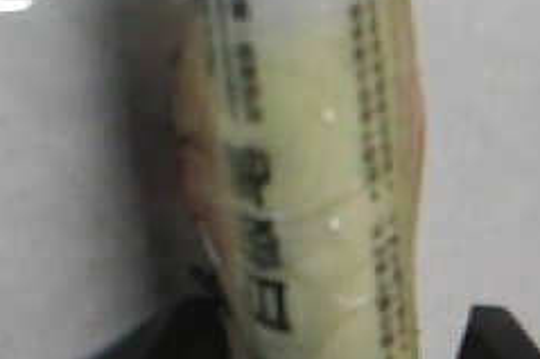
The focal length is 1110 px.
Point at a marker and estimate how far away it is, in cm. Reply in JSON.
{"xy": [301, 114], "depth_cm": 9.9}
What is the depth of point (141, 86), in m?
0.117
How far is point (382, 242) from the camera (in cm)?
10.5
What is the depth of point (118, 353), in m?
0.122
